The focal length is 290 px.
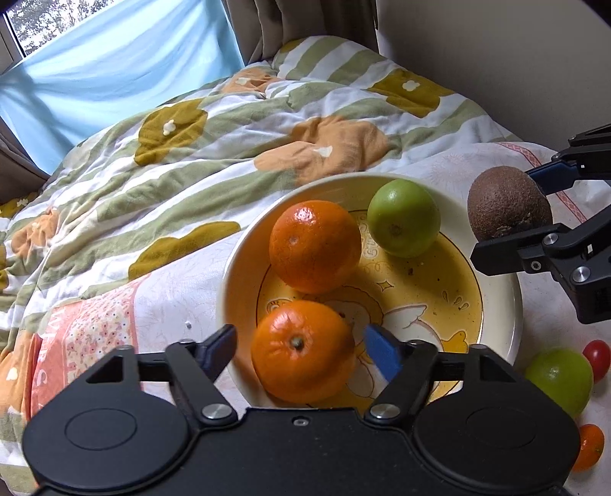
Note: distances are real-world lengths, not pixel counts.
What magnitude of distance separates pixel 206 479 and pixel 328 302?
16.0cm

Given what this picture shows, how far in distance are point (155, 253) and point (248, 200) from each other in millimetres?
212

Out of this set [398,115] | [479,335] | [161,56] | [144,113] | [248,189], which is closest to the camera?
[479,335]

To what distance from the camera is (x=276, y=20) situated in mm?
734

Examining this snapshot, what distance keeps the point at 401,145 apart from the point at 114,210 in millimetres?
682

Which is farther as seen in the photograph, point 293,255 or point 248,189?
point 248,189

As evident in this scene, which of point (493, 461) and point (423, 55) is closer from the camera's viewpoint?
point (493, 461)

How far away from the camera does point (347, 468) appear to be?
45mm

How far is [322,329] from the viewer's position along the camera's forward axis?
14.2cm

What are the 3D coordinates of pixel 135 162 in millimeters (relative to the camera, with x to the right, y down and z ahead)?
(-471, -291, 675)

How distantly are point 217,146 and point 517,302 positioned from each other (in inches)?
25.97

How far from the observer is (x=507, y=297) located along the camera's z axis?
0.148 meters

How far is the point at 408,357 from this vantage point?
0.098 m

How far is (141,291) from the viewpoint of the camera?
243 mm

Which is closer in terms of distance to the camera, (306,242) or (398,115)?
(306,242)

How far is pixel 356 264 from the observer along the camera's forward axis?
0.591 ft

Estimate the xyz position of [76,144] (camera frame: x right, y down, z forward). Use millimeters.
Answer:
(-1097, -586, 968)

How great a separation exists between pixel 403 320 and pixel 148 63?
138.3 cm

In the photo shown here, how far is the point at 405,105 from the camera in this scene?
61.3 cm

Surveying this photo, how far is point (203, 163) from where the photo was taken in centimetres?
60.4

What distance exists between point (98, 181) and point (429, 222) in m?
0.892

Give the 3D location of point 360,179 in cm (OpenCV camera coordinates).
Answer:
(4.7, -6.8, 21.6)

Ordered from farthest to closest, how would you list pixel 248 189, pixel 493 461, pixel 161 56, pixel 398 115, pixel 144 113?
1. pixel 161 56
2. pixel 144 113
3. pixel 398 115
4. pixel 248 189
5. pixel 493 461
